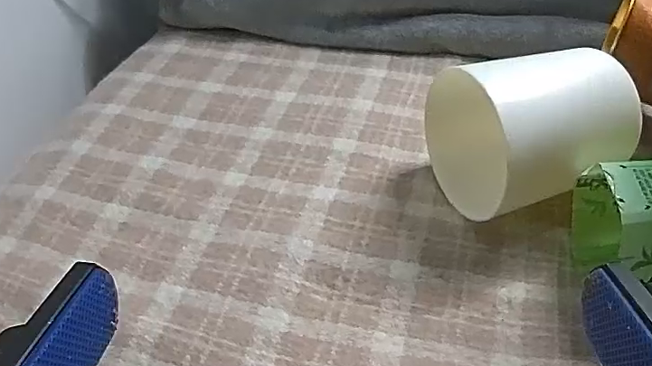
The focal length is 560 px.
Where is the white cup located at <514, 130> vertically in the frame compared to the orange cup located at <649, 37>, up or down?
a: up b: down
b

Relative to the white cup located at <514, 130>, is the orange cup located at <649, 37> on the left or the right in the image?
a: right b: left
a

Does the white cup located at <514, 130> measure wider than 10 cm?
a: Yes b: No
b

